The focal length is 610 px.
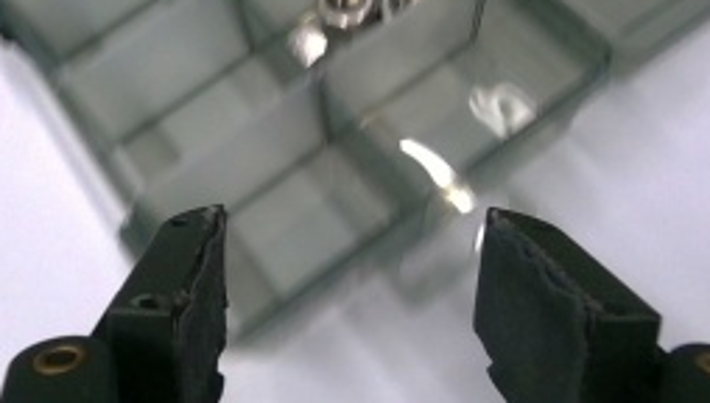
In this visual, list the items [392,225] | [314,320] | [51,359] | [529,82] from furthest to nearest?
[529,82] > [314,320] > [392,225] > [51,359]

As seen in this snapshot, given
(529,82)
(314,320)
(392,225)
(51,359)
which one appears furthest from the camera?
(529,82)

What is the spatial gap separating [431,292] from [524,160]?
52 mm

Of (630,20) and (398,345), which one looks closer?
(398,345)

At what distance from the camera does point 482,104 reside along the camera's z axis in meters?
0.208

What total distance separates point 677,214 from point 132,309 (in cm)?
17.3

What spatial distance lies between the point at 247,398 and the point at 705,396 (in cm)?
14.1

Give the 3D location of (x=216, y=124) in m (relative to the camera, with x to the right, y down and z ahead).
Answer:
(-0.050, -0.027, 0.214)

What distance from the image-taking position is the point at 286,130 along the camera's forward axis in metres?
0.186

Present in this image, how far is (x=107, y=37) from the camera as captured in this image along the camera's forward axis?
233 millimetres

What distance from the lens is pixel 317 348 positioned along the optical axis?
0.608 feet

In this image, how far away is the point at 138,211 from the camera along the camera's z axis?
6.37 inches

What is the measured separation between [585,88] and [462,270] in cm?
6.9

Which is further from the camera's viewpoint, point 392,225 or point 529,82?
point 529,82

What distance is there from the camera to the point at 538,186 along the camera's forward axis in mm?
198

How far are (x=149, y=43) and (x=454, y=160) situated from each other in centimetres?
10.5

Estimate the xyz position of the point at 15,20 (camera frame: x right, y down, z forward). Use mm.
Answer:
(-117, -62, 199)

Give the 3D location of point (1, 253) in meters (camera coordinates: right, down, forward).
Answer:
(-0.126, 0.019, 0.205)

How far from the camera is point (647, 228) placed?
190mm

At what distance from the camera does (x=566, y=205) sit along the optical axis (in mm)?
195

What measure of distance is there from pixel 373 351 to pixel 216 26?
4.61 inches

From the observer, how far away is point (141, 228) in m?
0.168
